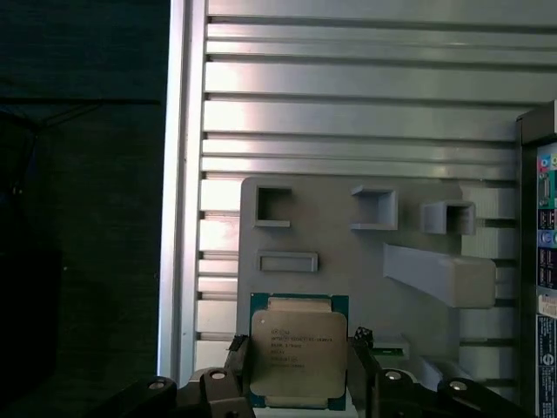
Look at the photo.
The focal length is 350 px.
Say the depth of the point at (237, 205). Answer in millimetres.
343 millimetres
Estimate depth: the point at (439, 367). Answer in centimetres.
32.3 centimetres
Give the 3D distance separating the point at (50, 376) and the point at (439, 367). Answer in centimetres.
132.3 centimetres
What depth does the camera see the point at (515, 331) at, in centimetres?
33.7 centimetres
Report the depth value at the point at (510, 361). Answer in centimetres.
33.9 centimetres
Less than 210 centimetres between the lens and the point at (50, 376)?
Yep
